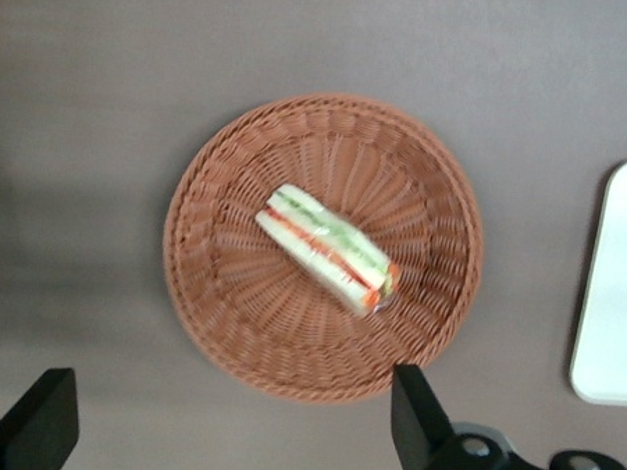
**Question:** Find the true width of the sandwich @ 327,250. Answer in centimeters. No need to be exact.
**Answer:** 5

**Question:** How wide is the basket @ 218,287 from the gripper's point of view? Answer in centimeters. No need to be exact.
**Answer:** 29

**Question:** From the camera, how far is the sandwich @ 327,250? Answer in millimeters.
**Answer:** 452

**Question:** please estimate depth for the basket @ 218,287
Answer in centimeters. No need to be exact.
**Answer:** 54

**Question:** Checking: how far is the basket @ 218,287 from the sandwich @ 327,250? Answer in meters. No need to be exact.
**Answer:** 0.14

